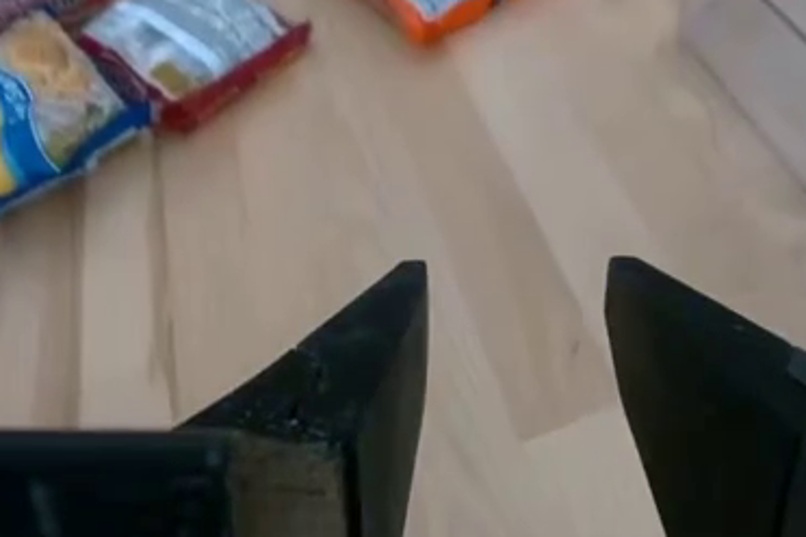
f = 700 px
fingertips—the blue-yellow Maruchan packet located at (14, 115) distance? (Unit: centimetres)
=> 39.2 cm from the fingertips.
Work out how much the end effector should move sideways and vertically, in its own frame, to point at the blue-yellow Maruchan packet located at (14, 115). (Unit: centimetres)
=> It's 26.0 cm left and 5.7 cm down in the gripper's frame.
